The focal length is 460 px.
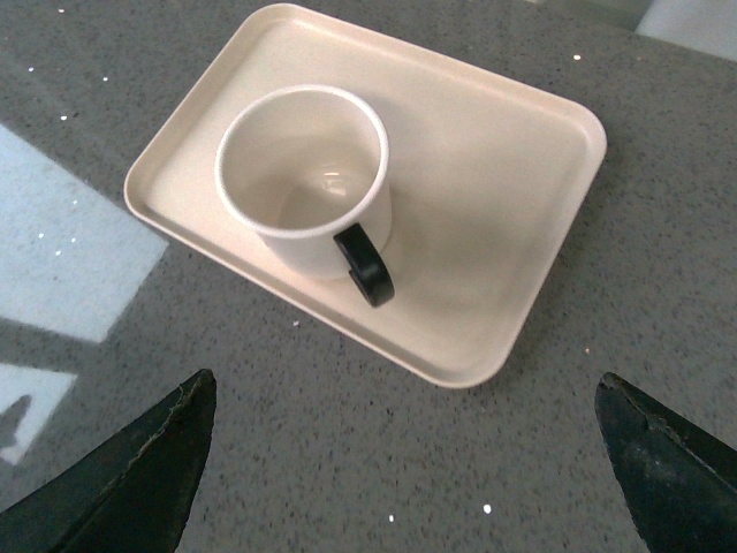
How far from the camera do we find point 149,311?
1.062 ft

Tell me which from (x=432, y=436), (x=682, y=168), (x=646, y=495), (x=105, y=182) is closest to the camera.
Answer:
(x=646, y=495)

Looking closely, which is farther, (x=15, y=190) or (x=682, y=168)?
(x=15, y=190)

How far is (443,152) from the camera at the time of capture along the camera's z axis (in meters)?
0.338

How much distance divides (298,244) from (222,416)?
0.131 meters

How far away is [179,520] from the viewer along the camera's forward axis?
0.083 m

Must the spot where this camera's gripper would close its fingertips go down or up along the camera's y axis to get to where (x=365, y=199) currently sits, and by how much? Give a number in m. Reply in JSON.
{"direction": "up", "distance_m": 0.064}

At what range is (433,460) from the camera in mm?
270

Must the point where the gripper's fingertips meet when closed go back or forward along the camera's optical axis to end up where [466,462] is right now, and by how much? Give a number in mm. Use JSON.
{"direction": "forward", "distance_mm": 167}

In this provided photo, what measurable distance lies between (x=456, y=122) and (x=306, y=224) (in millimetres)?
137

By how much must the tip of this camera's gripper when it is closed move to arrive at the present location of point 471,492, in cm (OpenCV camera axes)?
(5.1, 9.8, 16.1)

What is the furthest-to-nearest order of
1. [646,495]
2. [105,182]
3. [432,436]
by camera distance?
[105,182], [432,436], [646,495]

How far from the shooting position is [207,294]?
0.323 metres

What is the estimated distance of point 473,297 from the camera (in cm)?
29.9

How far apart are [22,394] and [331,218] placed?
246mm

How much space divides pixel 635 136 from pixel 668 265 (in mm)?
101

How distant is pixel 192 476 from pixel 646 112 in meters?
0.380

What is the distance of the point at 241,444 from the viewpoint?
0.285 meters

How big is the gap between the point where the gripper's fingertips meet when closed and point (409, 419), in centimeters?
19.0

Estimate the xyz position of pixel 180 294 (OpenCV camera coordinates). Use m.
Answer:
(-0.134, 0.009, 0.325)

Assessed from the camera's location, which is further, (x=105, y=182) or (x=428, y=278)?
(x=105, y=182)

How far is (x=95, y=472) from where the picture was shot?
0.067m

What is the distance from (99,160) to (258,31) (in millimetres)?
174

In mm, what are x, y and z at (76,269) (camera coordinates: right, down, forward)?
(-220, -10, 342)

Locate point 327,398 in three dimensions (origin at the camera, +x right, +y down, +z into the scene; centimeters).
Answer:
(-2.6, 7.3, 28.9)

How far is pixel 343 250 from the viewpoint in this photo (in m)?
0.237

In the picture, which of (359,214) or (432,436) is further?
(432,436)
